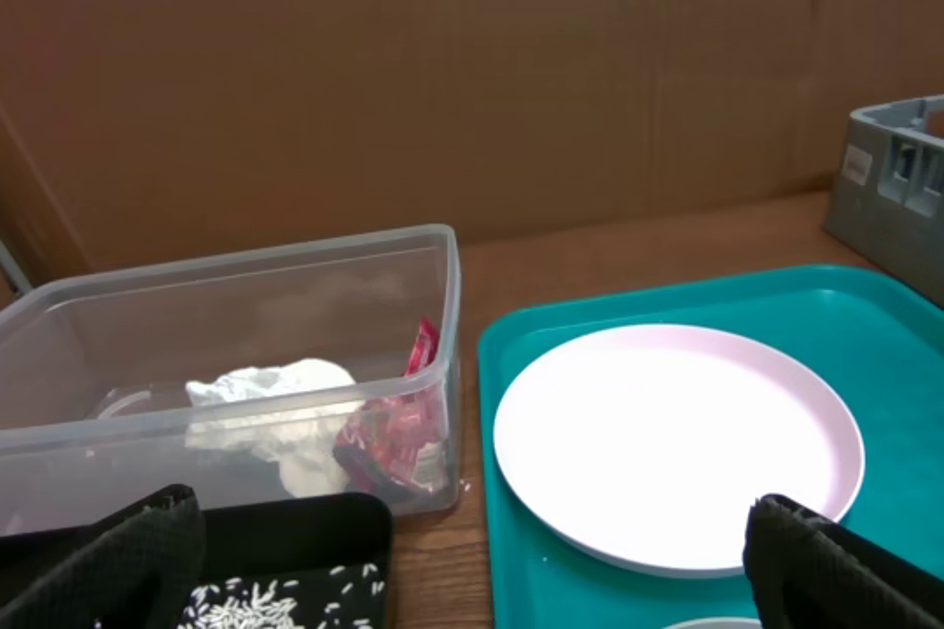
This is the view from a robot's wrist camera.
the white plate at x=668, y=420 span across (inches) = 7.1
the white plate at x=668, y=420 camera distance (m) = 0.331
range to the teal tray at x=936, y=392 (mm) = 323
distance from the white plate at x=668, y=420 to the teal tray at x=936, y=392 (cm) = 15.4
